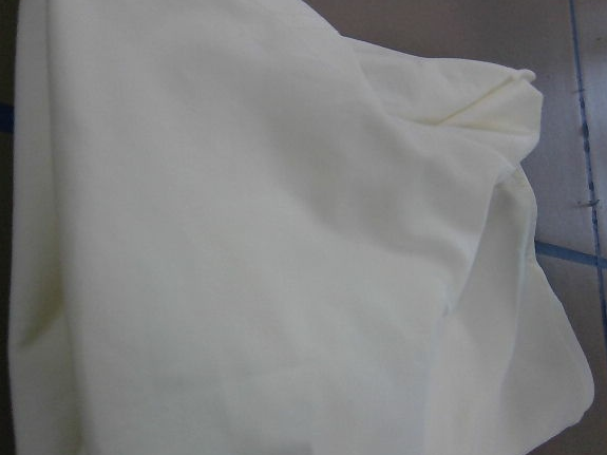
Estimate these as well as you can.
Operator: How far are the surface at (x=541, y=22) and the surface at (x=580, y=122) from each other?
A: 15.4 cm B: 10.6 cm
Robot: B
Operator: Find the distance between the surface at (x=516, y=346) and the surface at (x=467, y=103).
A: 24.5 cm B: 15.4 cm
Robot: B
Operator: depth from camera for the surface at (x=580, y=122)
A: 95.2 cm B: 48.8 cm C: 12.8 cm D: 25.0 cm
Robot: B
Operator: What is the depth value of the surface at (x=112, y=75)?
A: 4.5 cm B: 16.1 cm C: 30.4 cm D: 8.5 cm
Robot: B
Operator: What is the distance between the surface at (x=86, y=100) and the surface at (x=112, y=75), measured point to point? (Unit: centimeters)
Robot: 1.5 cm.
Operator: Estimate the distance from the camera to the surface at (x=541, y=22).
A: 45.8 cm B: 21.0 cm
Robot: A
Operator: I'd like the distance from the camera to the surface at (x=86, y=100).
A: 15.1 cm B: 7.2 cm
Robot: A
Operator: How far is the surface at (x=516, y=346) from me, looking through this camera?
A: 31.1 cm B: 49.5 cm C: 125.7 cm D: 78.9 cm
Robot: A
